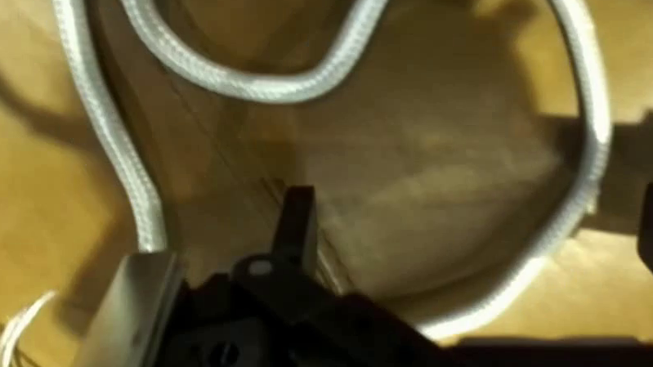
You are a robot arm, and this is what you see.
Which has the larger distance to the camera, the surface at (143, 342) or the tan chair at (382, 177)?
The tan chair at (382, 177).
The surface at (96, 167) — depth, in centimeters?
Around 15.2 centimeters.
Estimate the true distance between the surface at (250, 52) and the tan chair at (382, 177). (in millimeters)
Around 47 millimeters.
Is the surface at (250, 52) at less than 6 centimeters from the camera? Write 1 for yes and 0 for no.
0
